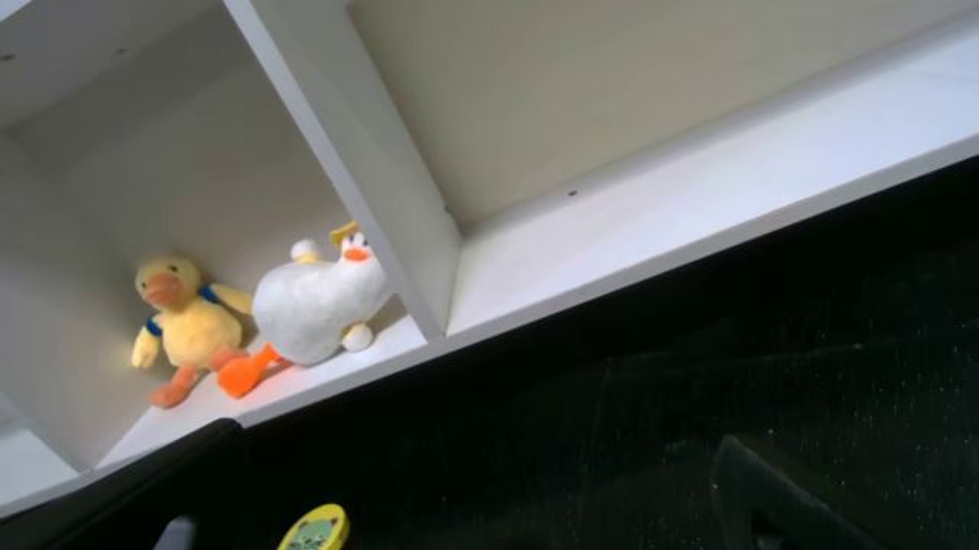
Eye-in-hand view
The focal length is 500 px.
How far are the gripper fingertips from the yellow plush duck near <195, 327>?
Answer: Approximately 431 mm.
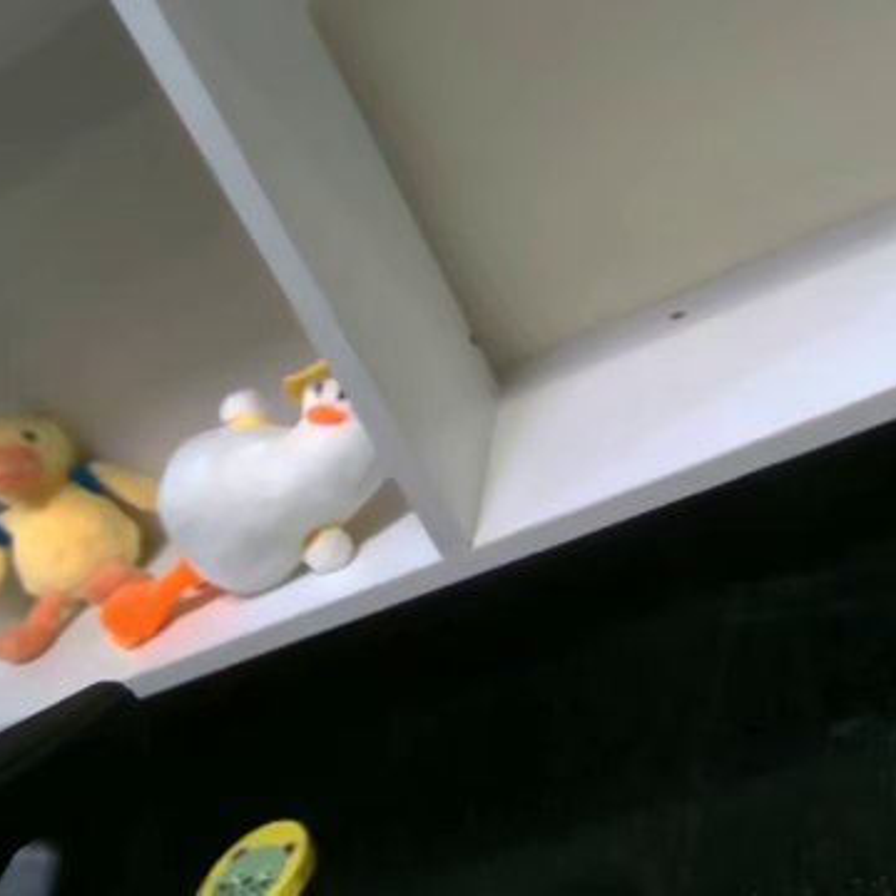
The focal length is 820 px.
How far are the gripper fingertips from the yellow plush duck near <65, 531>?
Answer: Approximately 430 mm.
